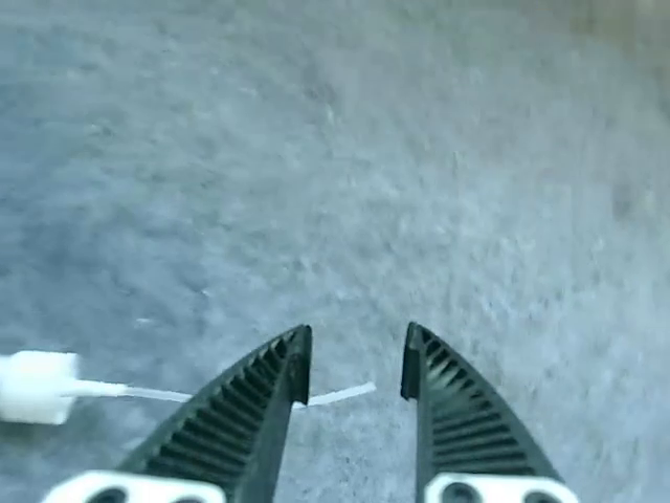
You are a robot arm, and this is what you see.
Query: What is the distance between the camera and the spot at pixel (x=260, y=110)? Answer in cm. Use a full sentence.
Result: In camera coordinates, the spot at pixel (x=260, y=110) has a depth of 22.9 centimeters.
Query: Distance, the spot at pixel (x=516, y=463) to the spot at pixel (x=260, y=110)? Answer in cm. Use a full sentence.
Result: distance from the spot at pixel (x=516, y=463) to the spot at pixel (x=260, y=110) is roughly 19.4 centimeters
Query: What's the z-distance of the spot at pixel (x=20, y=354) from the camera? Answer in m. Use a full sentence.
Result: Measured from the camera, the spot at pixel (x=20, y=354) is 0.153 meters away.
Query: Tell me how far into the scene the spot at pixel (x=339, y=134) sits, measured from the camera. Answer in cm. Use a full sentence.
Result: Relative to the camera, the spot at pixel (x=339, y=134) sits at a depth of 23.8 centimeters.
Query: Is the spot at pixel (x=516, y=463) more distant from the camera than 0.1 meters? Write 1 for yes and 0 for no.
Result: 0
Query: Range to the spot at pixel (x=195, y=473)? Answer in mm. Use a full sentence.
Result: In this image, the depth of the spot at pixel (x=195, y=473) is roughly 79 millimeters.
